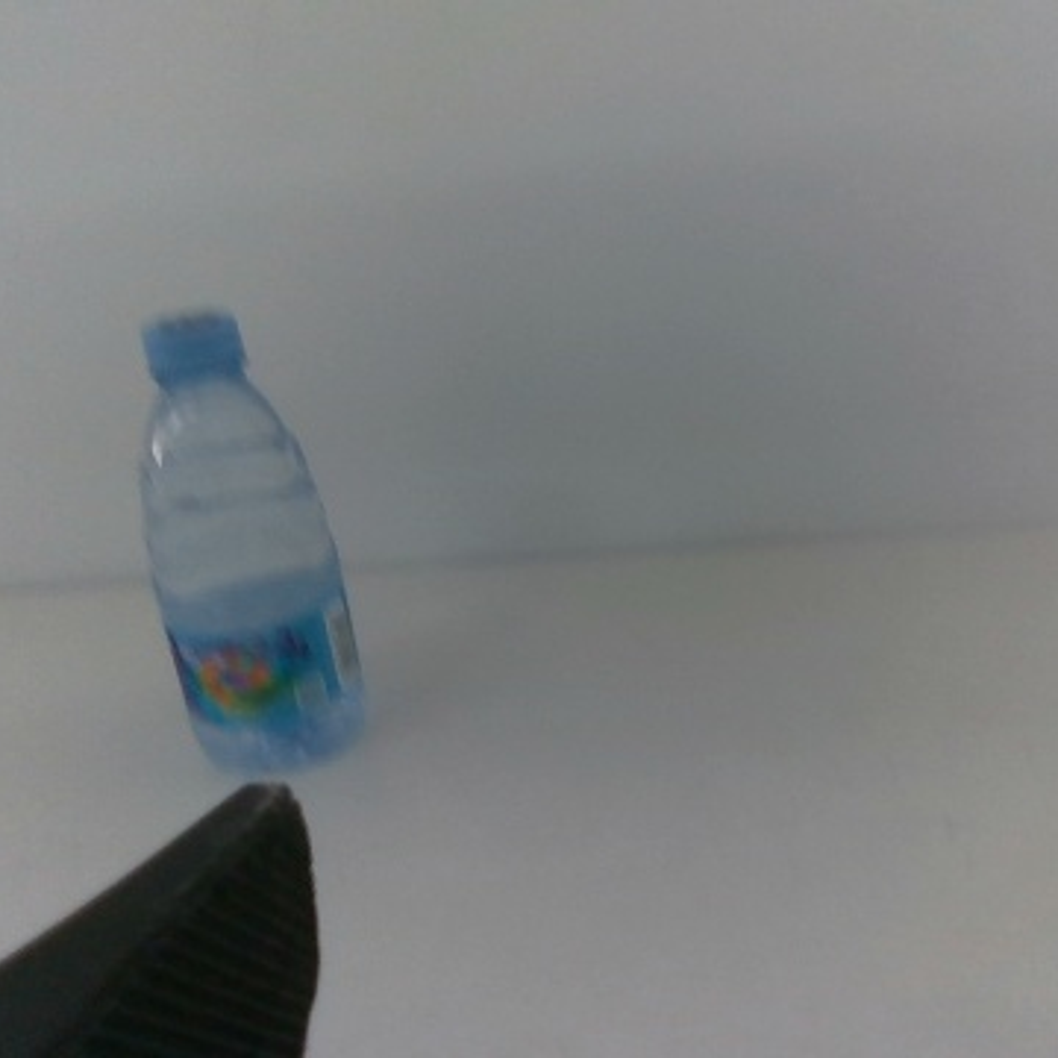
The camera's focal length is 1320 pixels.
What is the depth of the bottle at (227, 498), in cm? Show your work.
Actual span ≈ 17.0 cm
Edge pixels: (182, 317), (294, 764)
Span in the image = √((294 − 182)² + (764 − 317)²) = 461 px
Distance from the camera = focal length × actual span ÷ span in the image = 1320 × 17.0 ÷ 461 = 48.7 cm
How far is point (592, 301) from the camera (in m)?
0.614
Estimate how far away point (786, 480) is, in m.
0.647
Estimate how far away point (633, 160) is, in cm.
58.6
